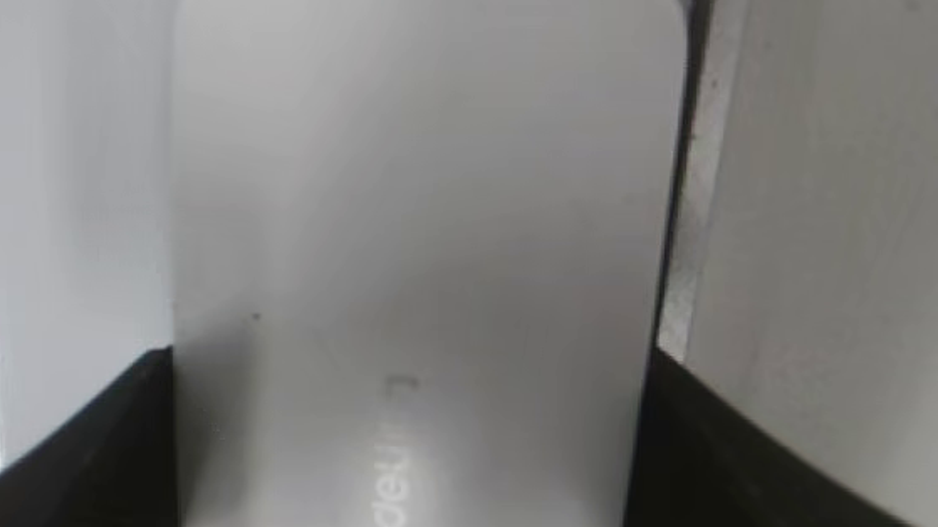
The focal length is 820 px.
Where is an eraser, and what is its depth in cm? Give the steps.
Position in the image: (411, 309)
Opposite edges: (175, 286), (655, 286)
Span in the image = 655 - 175 = 480 px
Real span ≈ 5.8 cm
Depth = focal length × real span / span in the image = 820 × 5.8 / 480 = 9.9 cm
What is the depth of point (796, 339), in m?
0.136
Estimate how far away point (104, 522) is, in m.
0.085
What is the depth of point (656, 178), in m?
0.096
